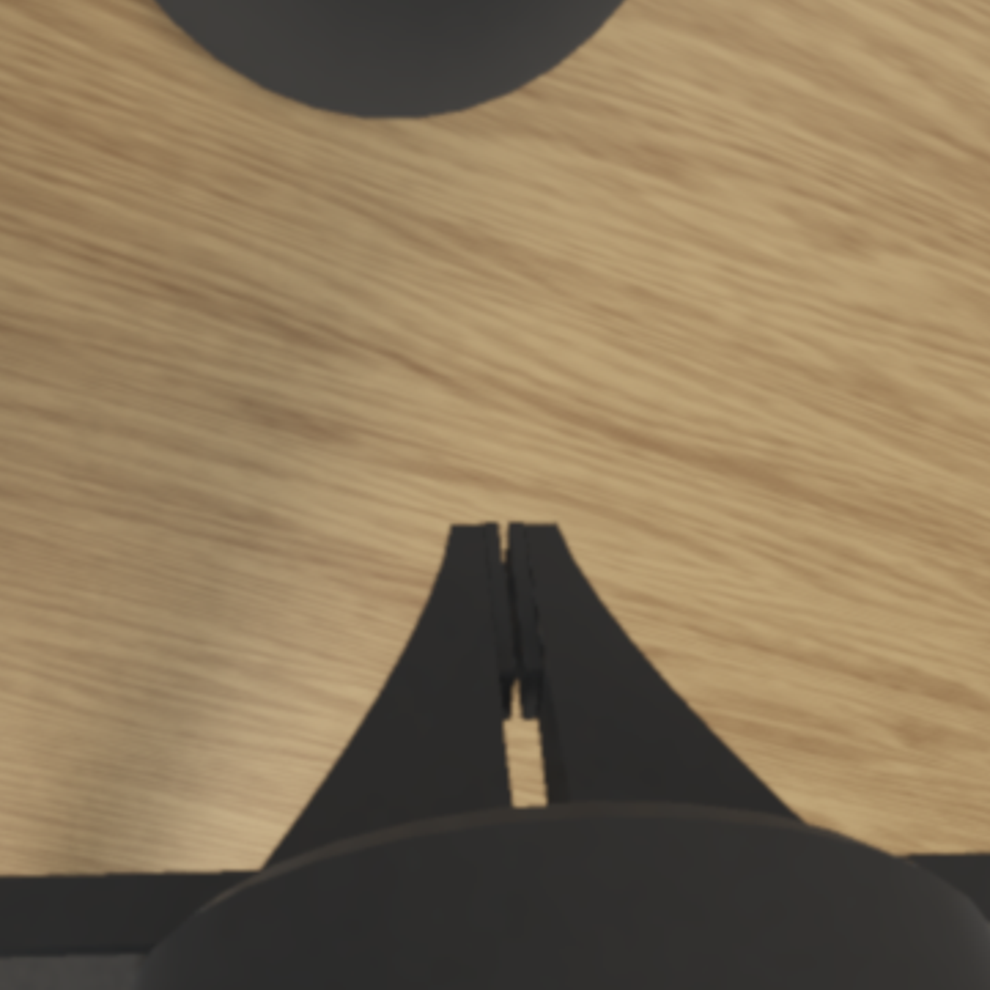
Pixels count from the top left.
the surface at (942, 1) left-right offset from the gripper axis - Right: 5.8 inches.
the surface at (127, 409) left/right from fingers - Left: 4.4 inches.
TCP to the surface at (942, 1) along tool axis - 8.2 inches.
the surface at (127, 409) offset from the jaw tips along pointing direction - 6.8 inches.
